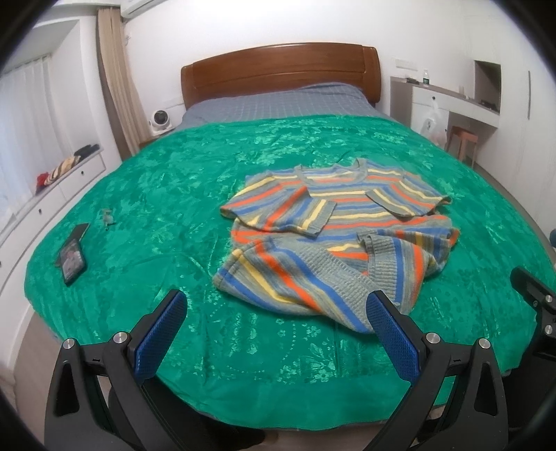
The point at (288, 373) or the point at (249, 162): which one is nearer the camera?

The point at (288, 373)

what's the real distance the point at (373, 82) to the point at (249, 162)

1.630 m

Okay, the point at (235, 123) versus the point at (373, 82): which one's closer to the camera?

The point at (235, 123)

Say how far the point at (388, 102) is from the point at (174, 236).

2.130 m

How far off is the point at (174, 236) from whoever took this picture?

0.342 m

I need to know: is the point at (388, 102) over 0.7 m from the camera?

Yes

